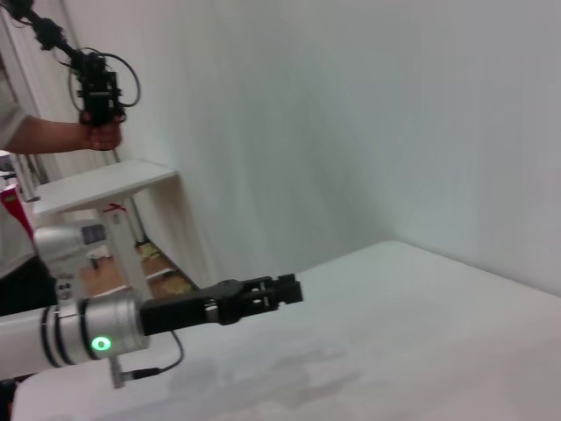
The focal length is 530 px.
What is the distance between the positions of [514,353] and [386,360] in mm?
126

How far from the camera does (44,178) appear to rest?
3380 millimetres

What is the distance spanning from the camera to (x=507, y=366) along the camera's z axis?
51.6cm

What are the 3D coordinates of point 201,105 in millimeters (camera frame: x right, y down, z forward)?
(-248, -309, 1544)

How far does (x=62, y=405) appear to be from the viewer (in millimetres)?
609

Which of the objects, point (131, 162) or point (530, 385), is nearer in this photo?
point (530, 385)

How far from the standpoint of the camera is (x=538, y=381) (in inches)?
19.14

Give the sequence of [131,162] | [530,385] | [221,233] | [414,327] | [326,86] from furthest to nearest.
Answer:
[131,162], [221,233], [326,86], [414,327], [530,385]

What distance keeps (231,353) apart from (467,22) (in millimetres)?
474

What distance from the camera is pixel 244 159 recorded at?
1373 mm

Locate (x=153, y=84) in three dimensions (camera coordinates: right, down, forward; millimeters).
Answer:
(-481, -463, 1936)

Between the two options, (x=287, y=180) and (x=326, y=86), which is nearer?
(x=326, y=86)

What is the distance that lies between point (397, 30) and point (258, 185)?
0.696m

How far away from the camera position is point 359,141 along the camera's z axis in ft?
2.876

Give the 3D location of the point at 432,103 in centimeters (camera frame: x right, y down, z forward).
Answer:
(19.2, -14.2, 70.0)

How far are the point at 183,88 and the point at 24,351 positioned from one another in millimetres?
1276

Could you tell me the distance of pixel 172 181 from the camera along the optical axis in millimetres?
2203

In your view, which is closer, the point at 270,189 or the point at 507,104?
the point at 507,104

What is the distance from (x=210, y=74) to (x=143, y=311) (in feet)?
3.327

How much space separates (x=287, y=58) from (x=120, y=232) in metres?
1.343

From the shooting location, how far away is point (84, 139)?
115.0 cm

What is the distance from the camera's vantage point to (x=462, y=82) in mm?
645

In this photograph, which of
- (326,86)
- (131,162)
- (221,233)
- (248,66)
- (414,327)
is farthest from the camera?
(131,162)
